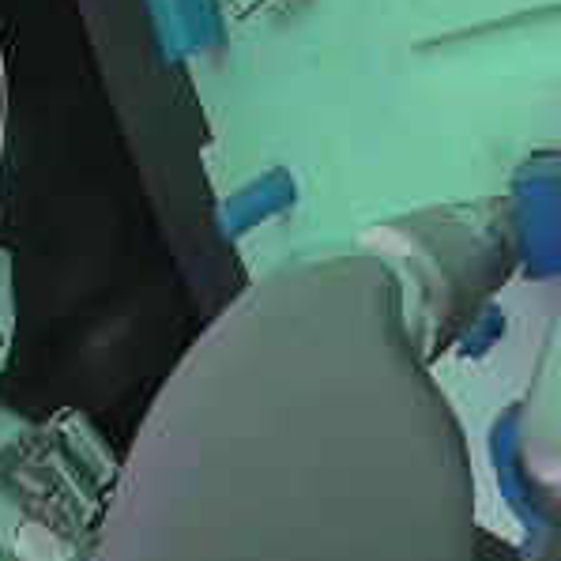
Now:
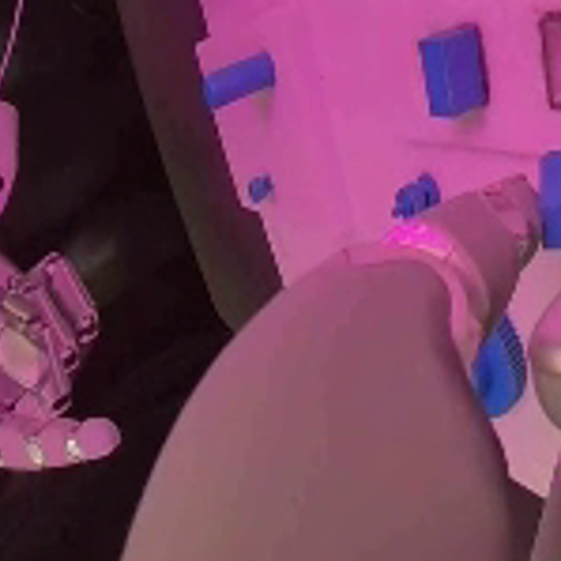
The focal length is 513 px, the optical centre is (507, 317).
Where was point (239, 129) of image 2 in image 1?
[257, 244]
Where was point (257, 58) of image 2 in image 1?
[273, 173]
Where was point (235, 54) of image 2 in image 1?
[249, 173]
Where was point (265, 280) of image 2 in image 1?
hidden
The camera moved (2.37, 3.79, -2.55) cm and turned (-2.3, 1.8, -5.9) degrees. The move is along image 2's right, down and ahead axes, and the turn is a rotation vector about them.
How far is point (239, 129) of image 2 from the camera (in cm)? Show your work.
Same point in image 1: (257, 244)
Lens distortion: too large to triangulate
Depth by eye ≈ 30.7 cm
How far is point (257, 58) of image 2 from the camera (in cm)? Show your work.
Same point in image 1: (273, 173)
Lens distortion: too large to triangulate
Depth by eye ≈ 23.9 cm
